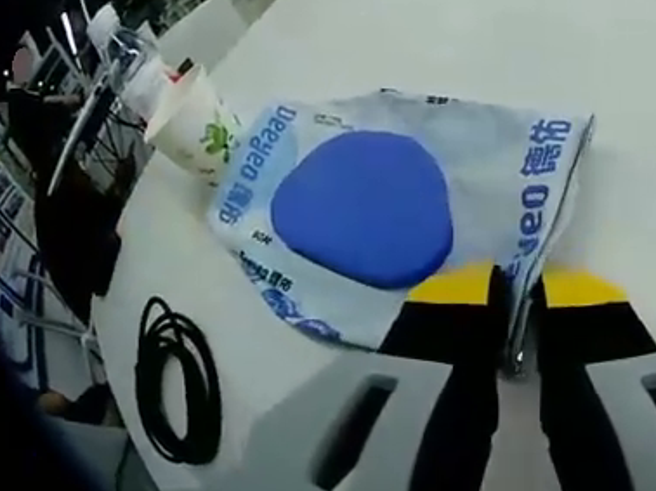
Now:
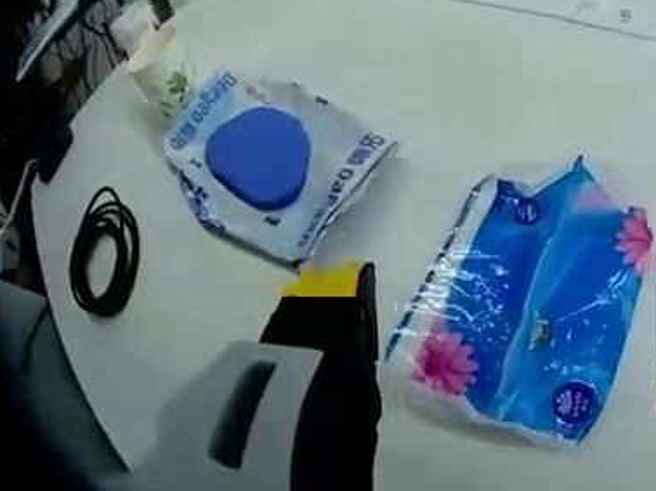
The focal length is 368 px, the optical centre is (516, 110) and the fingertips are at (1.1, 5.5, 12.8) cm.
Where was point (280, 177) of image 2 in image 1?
[409, 232]
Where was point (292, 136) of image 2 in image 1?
[405, 162]
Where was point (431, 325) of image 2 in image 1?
out of view
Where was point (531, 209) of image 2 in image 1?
out of view
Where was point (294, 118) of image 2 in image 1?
[399, 136]
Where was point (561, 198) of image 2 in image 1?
out of view
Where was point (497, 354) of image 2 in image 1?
out of view
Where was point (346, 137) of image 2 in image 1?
[499, 140]
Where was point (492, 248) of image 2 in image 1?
out of view
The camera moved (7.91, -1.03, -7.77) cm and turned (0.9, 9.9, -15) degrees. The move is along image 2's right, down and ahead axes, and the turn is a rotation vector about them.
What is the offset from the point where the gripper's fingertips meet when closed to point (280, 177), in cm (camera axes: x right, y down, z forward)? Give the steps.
Match in image 1: (409, 232)
Lens distortion: too large to triangulate
Estimated depth ≈ 20.6 cm
Right of the camera ≈ -15.7 cm
Down from the camera ≈ 4.5 cm
From the fingertips = (right, down, depth) − fingertips = (-15.7, 4.5, 20.6) − (1.1, 5.5, 12.8) = (-16.8, -1.0, 7.8) cm
Is that point where the fingertips would close? no
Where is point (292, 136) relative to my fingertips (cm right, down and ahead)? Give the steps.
Match in image 1: (405, 162)
Lens distortion: too large to triangulate
Estimated depth ≈ 23.0 cm
Right of the camera ≈ -16.1 cm
Down from the camera ≈ 1.9 cm
From the fingertips = (right, down, depth) − fingertips = (-16.1, 1.9, 23.0) − (1.1, 5.5, 12.8) = (-17.2, -3.6, 10.2) cm
Is that point where the fingertips would close? no
